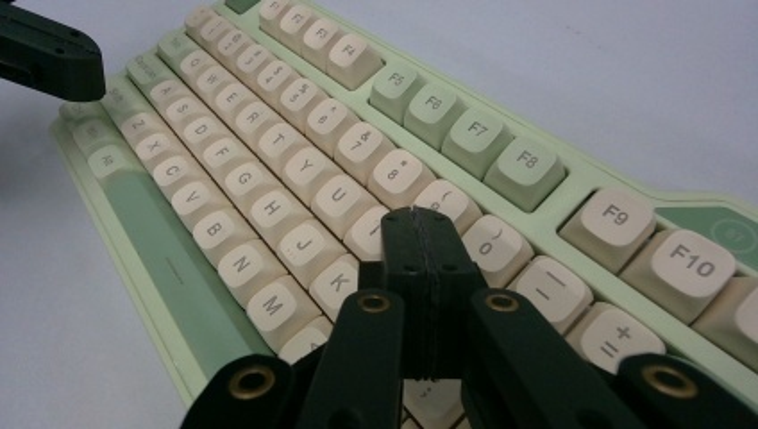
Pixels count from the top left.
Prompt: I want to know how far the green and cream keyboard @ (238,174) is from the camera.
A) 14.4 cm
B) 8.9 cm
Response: A

